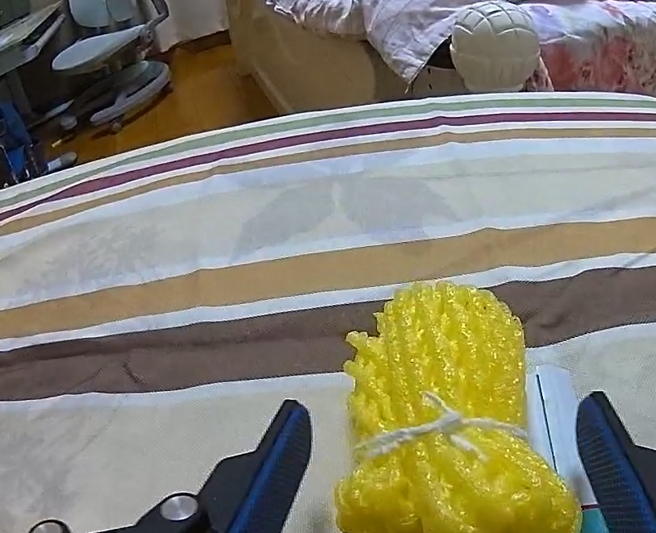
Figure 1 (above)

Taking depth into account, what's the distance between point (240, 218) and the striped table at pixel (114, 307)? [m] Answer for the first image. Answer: about 0.073 m
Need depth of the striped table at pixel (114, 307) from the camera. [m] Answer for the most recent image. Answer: about 0.207 m
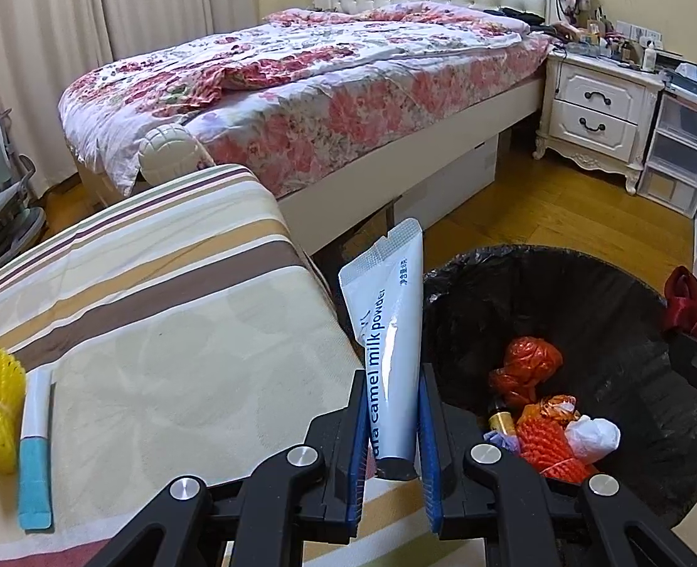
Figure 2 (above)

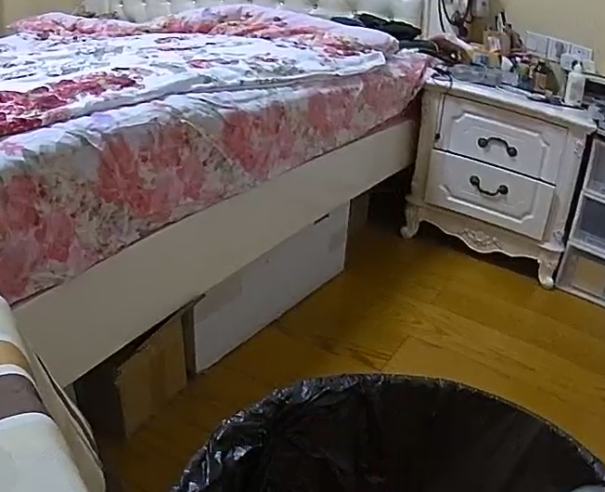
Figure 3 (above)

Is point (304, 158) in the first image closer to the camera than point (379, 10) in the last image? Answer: yes
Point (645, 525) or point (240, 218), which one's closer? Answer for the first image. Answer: point (645, 525)
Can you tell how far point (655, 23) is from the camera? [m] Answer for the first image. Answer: about 0.509 m
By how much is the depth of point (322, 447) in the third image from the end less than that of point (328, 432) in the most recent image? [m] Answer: 0.192 m
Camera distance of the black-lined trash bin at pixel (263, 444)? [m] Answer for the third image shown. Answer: about 0.300 m
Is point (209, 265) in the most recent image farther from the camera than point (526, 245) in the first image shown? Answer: yes
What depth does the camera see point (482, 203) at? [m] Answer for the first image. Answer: about 0.211 m
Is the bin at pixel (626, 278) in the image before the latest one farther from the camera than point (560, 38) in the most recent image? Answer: no
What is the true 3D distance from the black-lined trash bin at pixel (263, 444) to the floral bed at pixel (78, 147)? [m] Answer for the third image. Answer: about 0.528 m
